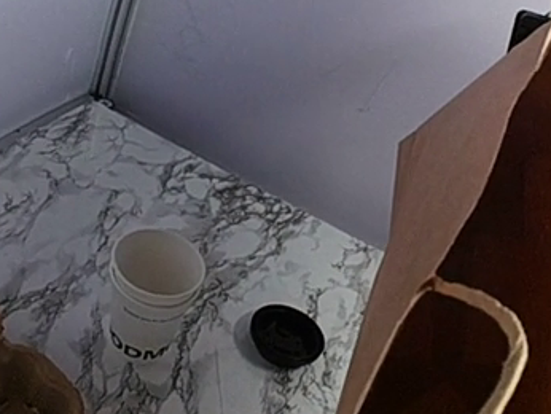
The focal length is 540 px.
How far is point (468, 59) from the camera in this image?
73.2 centimetres

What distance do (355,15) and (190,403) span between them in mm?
579

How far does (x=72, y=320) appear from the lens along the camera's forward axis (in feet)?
1.797

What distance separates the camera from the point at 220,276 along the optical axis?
26.83 inches

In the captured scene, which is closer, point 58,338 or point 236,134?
point 58,338

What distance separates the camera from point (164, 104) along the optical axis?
948 millimetres

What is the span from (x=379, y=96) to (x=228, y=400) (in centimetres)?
50.5

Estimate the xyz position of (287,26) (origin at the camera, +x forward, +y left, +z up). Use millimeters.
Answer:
(805, -15, 280)

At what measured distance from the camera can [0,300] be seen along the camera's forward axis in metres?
0.530

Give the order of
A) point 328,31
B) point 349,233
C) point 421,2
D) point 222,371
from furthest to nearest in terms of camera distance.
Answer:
point 349,233 → point 328,31 → point 421,2 → point 222,371

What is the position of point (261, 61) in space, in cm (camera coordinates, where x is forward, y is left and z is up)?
(84.7, 2.4, 23.4)

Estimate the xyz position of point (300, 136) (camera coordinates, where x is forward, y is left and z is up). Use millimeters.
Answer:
(884, -40, 117)

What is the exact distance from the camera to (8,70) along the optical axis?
0.688 meters

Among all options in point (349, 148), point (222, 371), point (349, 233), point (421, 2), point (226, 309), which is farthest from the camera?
point (349, 233)

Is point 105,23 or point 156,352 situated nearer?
point 156,352

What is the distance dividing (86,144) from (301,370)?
47.1 centimetres

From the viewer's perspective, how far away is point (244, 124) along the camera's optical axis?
910 mm

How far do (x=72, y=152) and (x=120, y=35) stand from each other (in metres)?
0.256

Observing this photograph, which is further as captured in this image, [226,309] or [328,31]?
[328,31]

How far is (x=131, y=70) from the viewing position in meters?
0.941

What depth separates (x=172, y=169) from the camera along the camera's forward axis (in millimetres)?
824

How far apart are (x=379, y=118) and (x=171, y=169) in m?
0.335

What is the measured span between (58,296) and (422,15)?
0.613 metres
